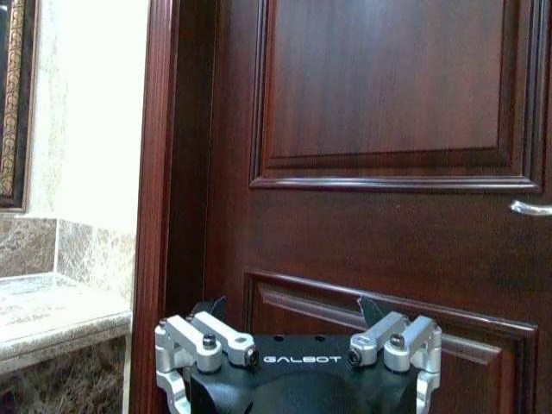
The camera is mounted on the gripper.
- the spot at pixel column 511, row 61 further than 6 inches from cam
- Yes
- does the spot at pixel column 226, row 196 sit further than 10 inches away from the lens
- Yes
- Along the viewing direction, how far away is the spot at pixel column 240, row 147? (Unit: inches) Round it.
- About 24 inches
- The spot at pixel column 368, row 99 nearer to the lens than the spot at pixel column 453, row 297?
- No
